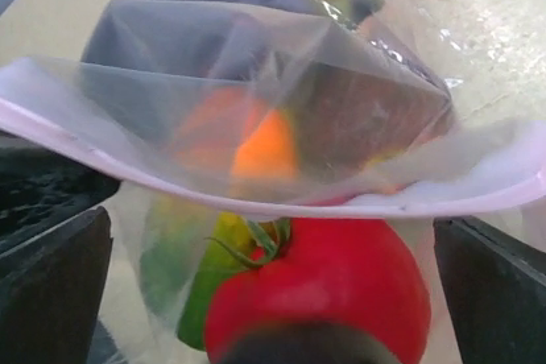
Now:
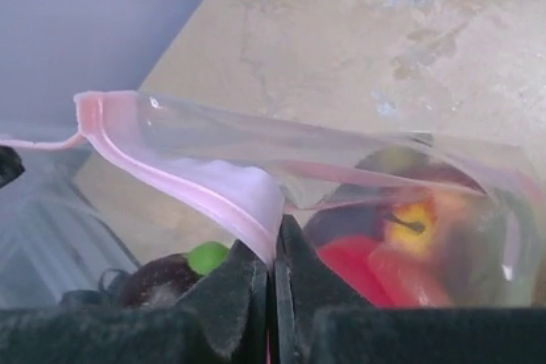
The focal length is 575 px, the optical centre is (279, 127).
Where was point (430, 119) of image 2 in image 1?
[455, 62]
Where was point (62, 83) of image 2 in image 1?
out of view
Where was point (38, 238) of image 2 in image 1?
out of view
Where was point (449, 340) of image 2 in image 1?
on the gripper
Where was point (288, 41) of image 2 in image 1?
out of view
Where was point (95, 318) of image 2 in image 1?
on the gripper
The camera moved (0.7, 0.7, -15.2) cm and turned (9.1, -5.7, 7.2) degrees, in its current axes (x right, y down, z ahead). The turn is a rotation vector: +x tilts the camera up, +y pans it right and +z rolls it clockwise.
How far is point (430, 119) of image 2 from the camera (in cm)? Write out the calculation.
Match in image 1: (455, 62)
Lens distortion: small
With the camera's turn undone = (455, 62) rotated by (-9.1, 5.7, -7.2) degrees = (514, 127)
Parallax in x = 514 - 430 = 84 px
Pixels from centre = 514 - 279 = 235 px
Depth = (focal length * move right - pixels from centre * move ahead) / parallax = (575 * 0.7 - 235 * (-15.2)) / 84 = (402.5 - (-3572)) / 84 = 3974.5 / 84 = 47.3 cm
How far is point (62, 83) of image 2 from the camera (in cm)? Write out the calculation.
Match in image 1: out of view, so can't triangulate
Depth ~ 63.8 cm
